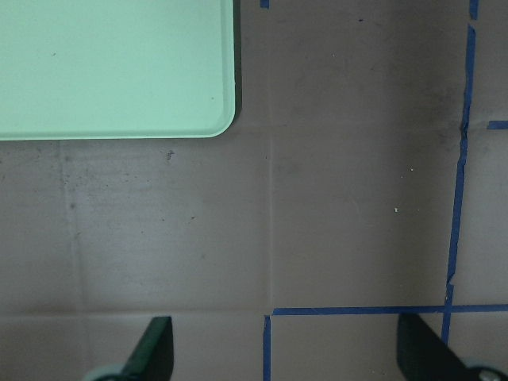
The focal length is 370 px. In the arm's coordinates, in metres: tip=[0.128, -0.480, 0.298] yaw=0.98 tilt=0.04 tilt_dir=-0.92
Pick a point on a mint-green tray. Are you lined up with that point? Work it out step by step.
Mint-green tray: at (111, 63)
Where the gripper would land: (269, 207)
Offset right in the image ≈ -0.178 m
Offset up in the image ≈ 0.172 m
Image right, in the arm's axes = (cos(yaw), sin(yaw)) = (cos(0.98), sin(0.98)) = (0.557, 0.830)
Image up, in the arm's axes = (-sin(yaw), cos(yaw)) = (-0.830, 0.557)
Move = offset right × image right + offset up × image up = -0.178 × (0.557, 0.830) + 0.172 × (-0.830, 0.557) = (-0.242, -0.052) m
Target = tip + move = (0.128, -0.480) + (-0.242, -0.052) = (-0.114, -0.532) m
Length of the move = √((-0.242)² + (-0.052)²) = 0.248 m
Lined up (within 0.02 m)? 0.248 ≥ 0.02, so no
